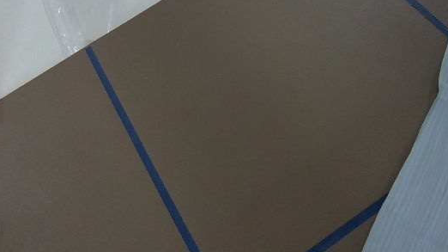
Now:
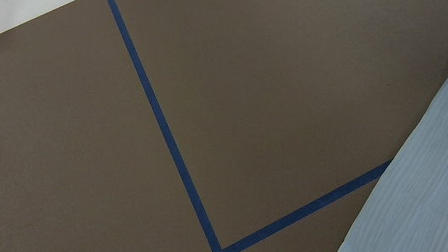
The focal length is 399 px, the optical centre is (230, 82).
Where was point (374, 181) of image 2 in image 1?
[372, 218]
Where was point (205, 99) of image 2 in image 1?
[197, 151]
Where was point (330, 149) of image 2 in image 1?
[326, 189]
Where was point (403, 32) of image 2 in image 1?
[385, 59]
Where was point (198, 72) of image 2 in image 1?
[187, 124]
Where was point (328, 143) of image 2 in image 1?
[322, 183]
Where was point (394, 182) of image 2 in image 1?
[392, 218]
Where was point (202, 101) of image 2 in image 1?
[194, 153]
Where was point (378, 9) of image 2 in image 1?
[358, 38]
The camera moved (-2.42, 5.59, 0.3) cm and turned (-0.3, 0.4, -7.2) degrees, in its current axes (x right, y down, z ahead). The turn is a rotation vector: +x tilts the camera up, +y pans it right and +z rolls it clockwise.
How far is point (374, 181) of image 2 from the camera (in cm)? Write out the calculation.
In image 1: (372, 218)
Lens distortion: small
With the camera's turn undone = (372, 218) rotated by (0.3, -0.4, 7.2) degrees = (351, 232)
Disparity in y = 232 - 181 = 51 px
Pixels from centre = 232 - 82 = 150 px
Depth = (focal length · move down - pixels from centre · move ahead) / disparity = (399 · 5.59 - 150 · 0.3) / 51 = (2230.41 - 45) / 51 = 2185.41 / 51 = 42.9 cm
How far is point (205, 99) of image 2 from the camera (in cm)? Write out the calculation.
In image 1: (197, 151)
Lens distortion: small
With the camera's turn undone = (197, 151) rotated by (0.3, -0.4, 7.2) degrees = (186, 144)
Disparity in y = 144 - 99 = 45 px
Pixels from centre = 144 - 82 = 62 px
Depth = (focal length · move down - pixels from centre · move ahead) / disparity = (399 · 5.59 - 62 · 0.3) / 45 = (2230.41 - 18.6) / 45 = 2211.81 / 45 = 49.2 cm
